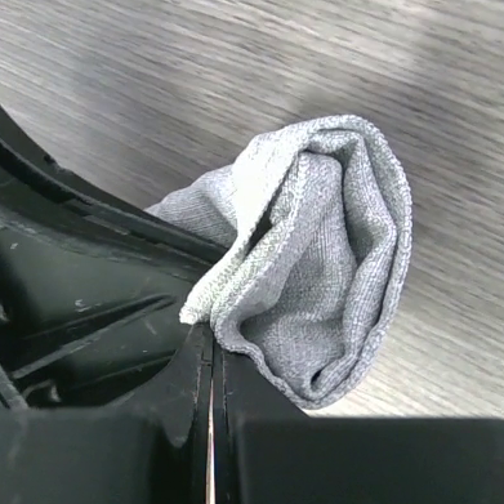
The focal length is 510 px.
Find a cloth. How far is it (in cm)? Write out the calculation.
Pixel: (310, 210)
Opposite edges: (236, 159), (371, 362)
Size in pixels = √((371 − 236)² + (362 − 159)²) = 244 px
Actual size ≈ 6.7 cm
Depth = focal length × actual size / size in pixels = 510 × 6.7 / 244 = 14.0 cm
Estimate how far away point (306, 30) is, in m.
0.137
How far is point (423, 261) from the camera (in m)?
0.145
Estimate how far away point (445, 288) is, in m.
0.144
